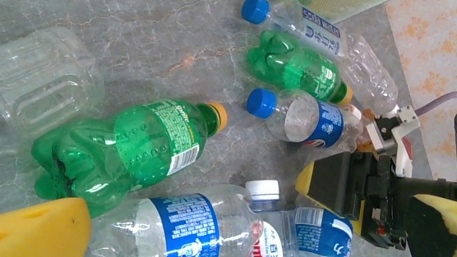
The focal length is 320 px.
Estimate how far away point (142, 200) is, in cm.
22.8
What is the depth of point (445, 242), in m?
0.074
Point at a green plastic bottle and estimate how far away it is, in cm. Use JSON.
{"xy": [95, 160], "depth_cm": 18.8}
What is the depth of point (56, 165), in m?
0.184
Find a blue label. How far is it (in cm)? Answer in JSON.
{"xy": [191, 227], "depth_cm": 22.0}
